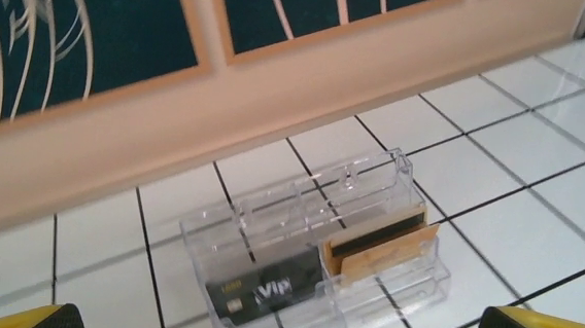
Tell me if the gripper is on the right or left side of the tan card located at (379, 248) as shown in the photo. left
right or left: where does the black card located at (267, 290) have to go to get to the tan card located at (379, 248)? right
Would a 0.3m advance of the gripper leave its fingertips short of the spot where they're even with the tan card located at (379, 248)? Write 1 for yes and 0 for no. 0
Would the fingertips undershoot the level of the black card located at (267, 290) were the gripper moved 0.41m forward along its axis? Write 1 for yes and 0 for no. 0
